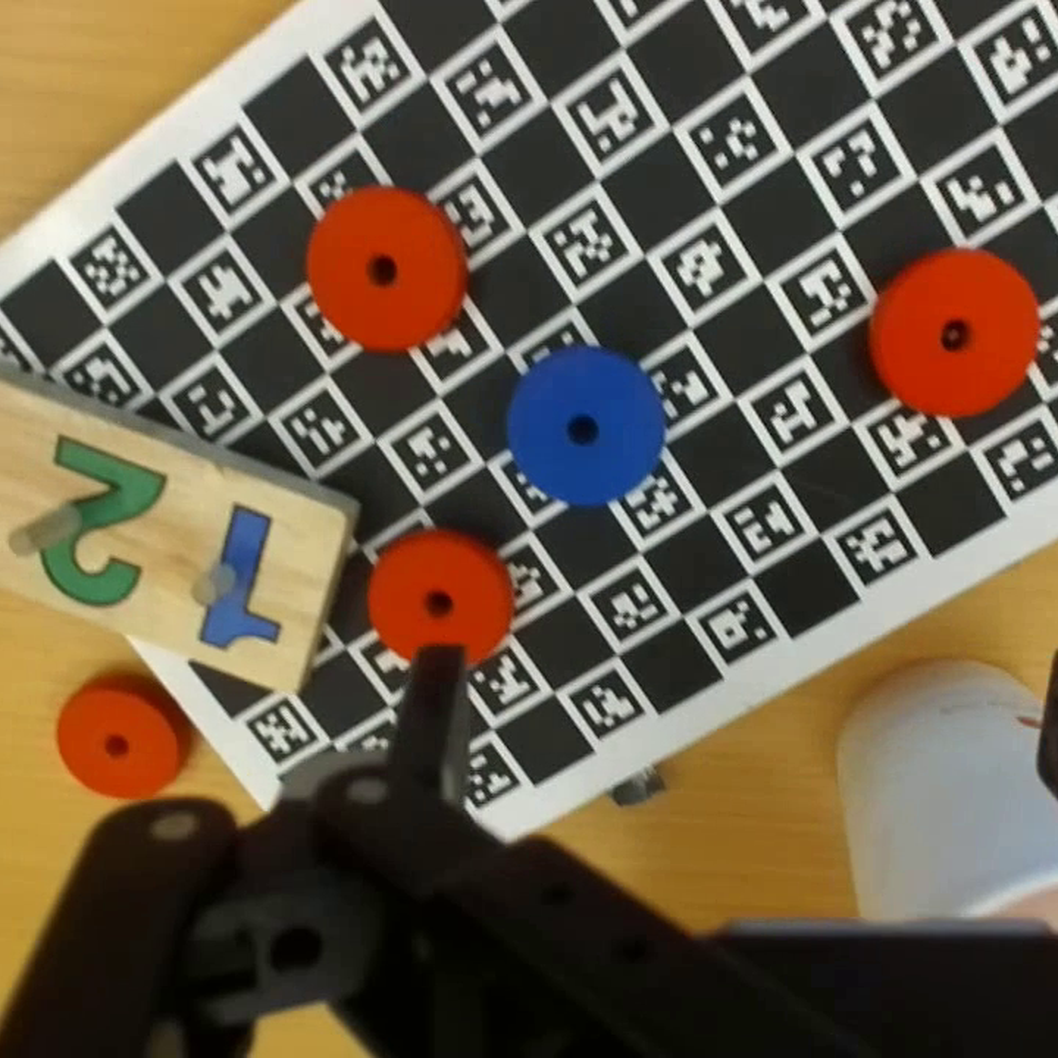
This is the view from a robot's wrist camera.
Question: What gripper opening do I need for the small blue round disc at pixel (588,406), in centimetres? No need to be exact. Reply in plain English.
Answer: The width of the small blue round disc at pixel (588,406) is 4 cm.

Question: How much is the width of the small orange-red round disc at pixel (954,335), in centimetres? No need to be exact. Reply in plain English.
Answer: Edge to edge, the small orange-red round disc at pixel (954,335) spans 4 cm.

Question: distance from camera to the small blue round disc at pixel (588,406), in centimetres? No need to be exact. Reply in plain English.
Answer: The z-distance from the camera to the small blue round disc at pixel (588,406) is 25 cm.

